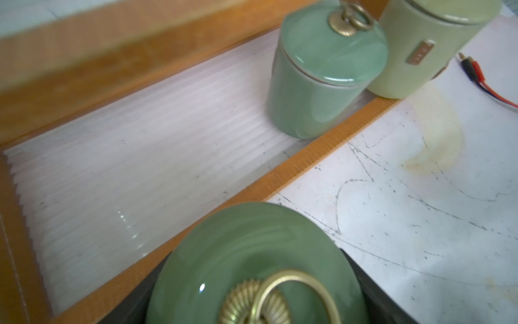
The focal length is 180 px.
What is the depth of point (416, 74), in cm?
18.4
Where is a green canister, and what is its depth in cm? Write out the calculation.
Location: (331, 53)
Opposite edges: (280, 31), (354, 98)
Apparent span = √((354 − 280)² + (98 − 31)²) = 100 px
Real span ≈ 7.1 cm
Distance from the camera = focal length × real span / apparent span = 180 × 7.1 / 100 = 12.8 cm
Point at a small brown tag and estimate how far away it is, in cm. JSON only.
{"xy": [425, 46], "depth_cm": 15.9}
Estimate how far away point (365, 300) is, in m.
0.064
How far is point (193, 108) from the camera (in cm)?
20.9
